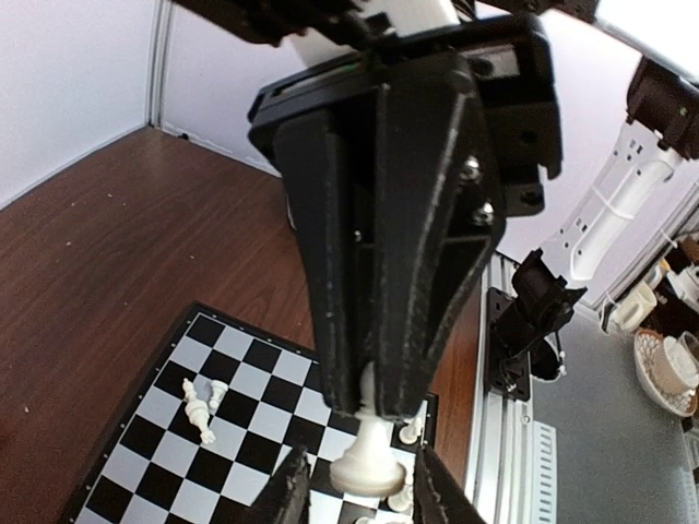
Check the distance from my fingertips to the board near (154, 475). (Unit: meters)
Approximately 0.239 m.
In 3D, how far are the fingertips from the pawn near (367, 472) (meters)?
Close to 0.014 m.
